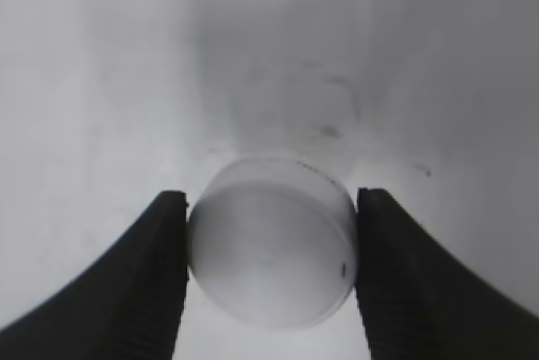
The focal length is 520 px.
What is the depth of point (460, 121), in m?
0.138
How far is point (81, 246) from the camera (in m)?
0.166
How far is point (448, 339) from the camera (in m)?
0.066
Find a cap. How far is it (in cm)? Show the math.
Pixel: (270, 254)
Edges: (272, 157), (272, 328)
Apparent size = 328 − 157 = 171 px
Physical size ≈ 3.7 cm
Distance from the camera = focal length × physical size ÷ apparent size = 520 × 3.7 ÷ 171 = 11.3 cm
